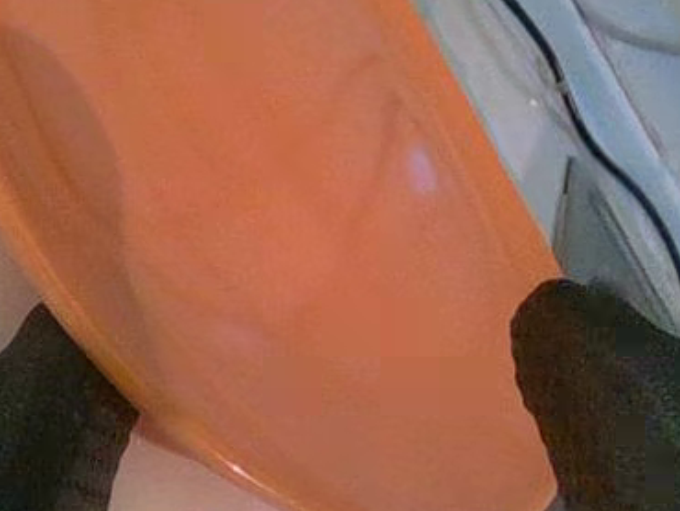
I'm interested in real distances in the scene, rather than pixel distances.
Operator: I'm wondering how far point (563, 486) is from point (493, 173).
Robot: 191 mm
Operator: Can you tell how far point (449, 72) is from the camera?
Robot: 278 mm
Operator: What is the depth value of point (493, 173)?
Robot: 268 mm
Operator: Which of point (124, 133) and point (563, 486) is at the front, depth-wise?
Robot: Point (563, 486)
